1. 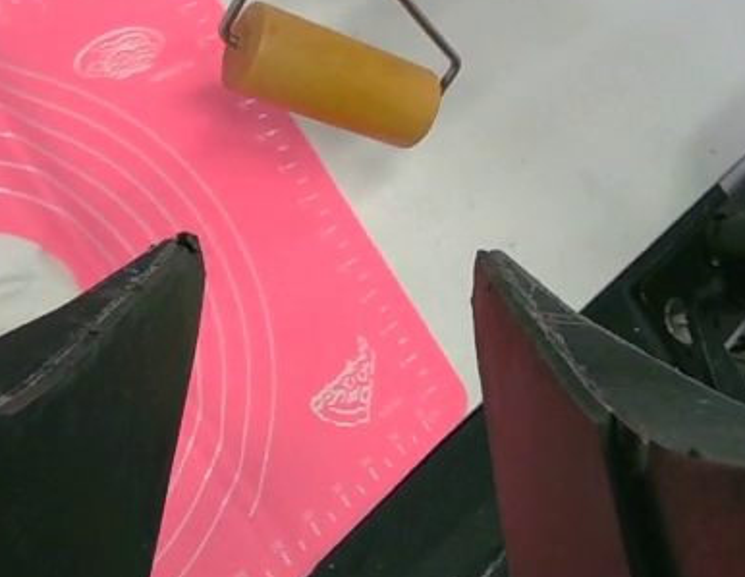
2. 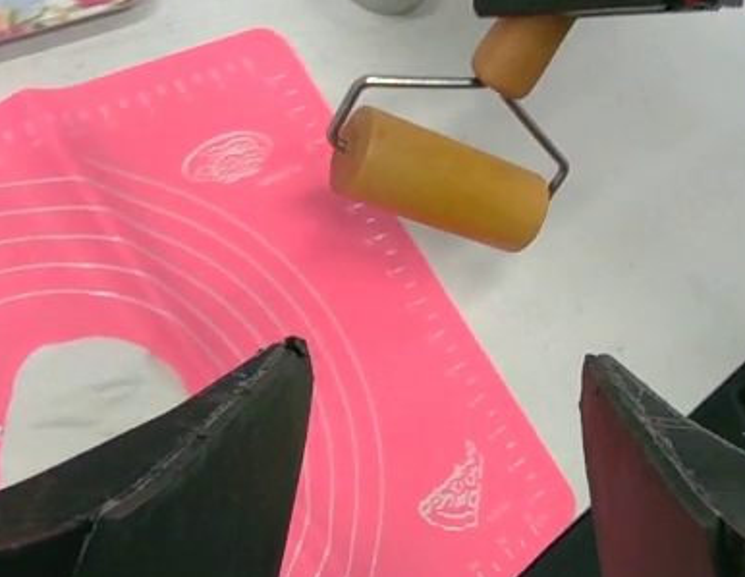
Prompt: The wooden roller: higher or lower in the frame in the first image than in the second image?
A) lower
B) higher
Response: B

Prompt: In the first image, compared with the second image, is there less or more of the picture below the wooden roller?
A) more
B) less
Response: A

